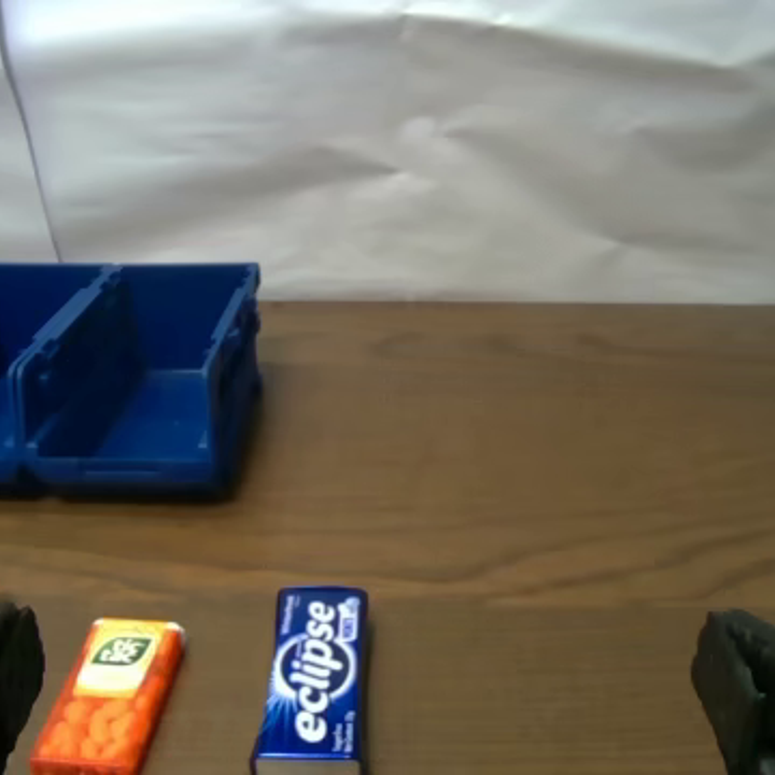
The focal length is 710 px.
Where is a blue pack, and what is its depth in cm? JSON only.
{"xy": [315, 679], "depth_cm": 25.8}
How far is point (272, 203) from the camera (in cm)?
55.1
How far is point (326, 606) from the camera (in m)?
0.286
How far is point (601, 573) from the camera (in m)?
0.334
